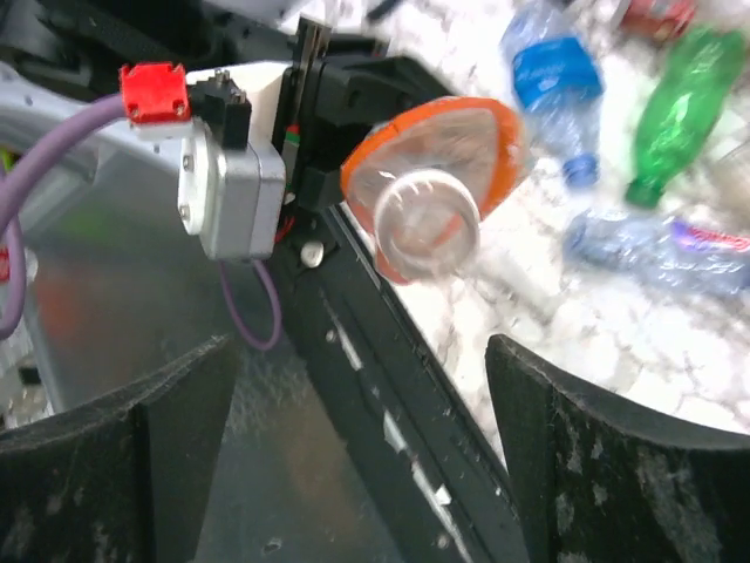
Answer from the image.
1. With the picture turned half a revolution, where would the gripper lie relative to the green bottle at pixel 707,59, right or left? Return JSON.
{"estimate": "right"}
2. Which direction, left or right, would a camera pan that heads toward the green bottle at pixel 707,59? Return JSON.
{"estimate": "right"}
